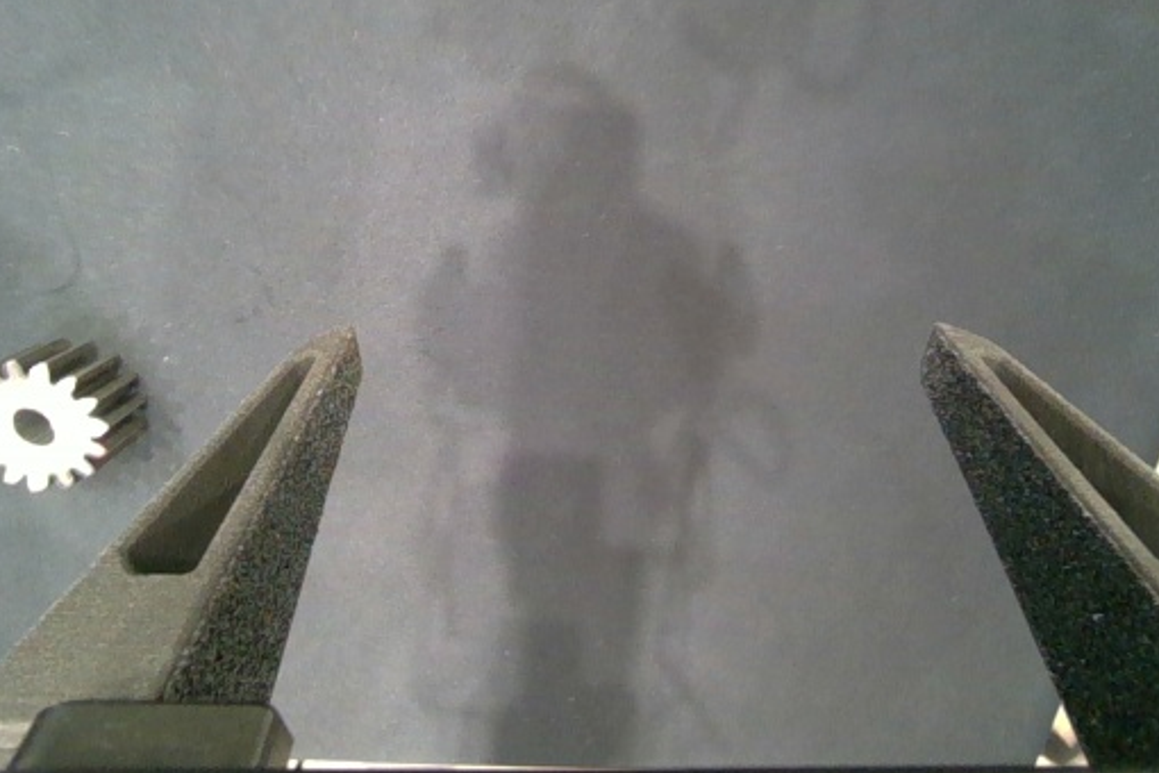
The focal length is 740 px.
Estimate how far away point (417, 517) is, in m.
0.321
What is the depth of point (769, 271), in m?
0.293
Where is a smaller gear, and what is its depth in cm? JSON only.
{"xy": [51, 417], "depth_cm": 27.9}
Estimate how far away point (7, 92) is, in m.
0.258
